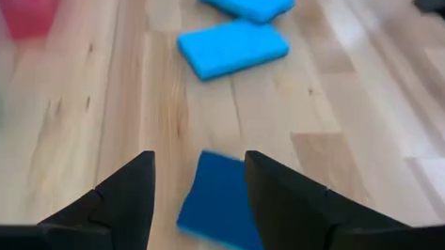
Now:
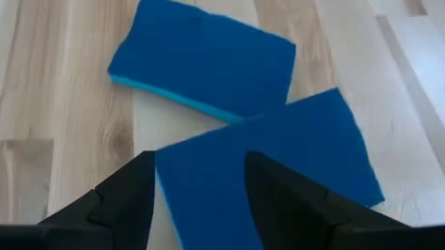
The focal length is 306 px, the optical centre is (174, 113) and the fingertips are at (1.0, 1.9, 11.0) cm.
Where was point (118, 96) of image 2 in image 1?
[185, 246]
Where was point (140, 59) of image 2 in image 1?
[200, 211]
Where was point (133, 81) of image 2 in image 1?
[195, 232]
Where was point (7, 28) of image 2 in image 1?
[89, 179]
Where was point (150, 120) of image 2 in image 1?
out of view
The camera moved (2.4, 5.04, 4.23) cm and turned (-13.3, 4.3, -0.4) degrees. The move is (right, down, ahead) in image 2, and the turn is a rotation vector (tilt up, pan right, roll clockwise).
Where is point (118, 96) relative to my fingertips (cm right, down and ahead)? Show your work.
Match in image 1: (185, 246)
Lens distortion: small
Without the rotation = (185, 246) rotated by (13.3, -4.3, 0.4) degrees = (161, 168)
Shift in y = 168 − 96 = 72 px
Pixels from centre = 168 − 113 = 55 px
Depth = (focal length × move down − pixels from centre × move ahead) ÷ shift = (306 × 5.04 − 55 × 4.23) ÷ 72 = (1542.24 − 232.65) ÷ 72 = 1309.59 ÷ 72 = 18.2 cm
Right of the camera = (x − centre x) × depth ÷ focal length = (118 − 174) × 18.2 ÷ 306 = -3.3 cm
Down from the camera = (y − centre y) × depth ÷ focal length = (96 − 113) × 18.2 ÷ 306 = -1.0 cm
Offset = (right, down, depth) − fingertips = (-3.3, -1.0, 18.2) − (1.0, 1.9, 11.0) = (-4.3, -2.9, 7.2) cm
Is that point where the fingertips would close? no
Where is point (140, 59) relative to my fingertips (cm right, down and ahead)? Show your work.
Match in image 1: (200, 211)
Lens distortion: small
Without the rotation = (200, 211) rotated by (13.3, -4.3, 0.4) degrees = (176, 137)
Shift in y = 137 − 59 = 78 px
Pixels from centre = 137 − 113 = 24 px
Depth = (focal length × move down − pixels from centre × move ahead) ÷ shift = (306 × 5.04 − 24 × 4.23) ÷ 78 = (1542.24 − 101.52) ÷ 78 = 1440.72 ÷ 78 = 18.5 cm
Right of the camera = (x − centre x) × depth ÷ focal length = (140 − 174) × 18.5 ÷ 306 = -2.1 cm
Down from the camera = (y − centre y) × depth ÷ focal length = (59 − 113) × 18.5 ÷ 306 = -3.3 cm
Offset = (right, down, depth) − fingertips = (-2.1, -3.3, 18.5) − (1.0, 1.9, 11.0) = (-3.1, -5.2, 7.5) cm
Is that point where the fingertips would close? no
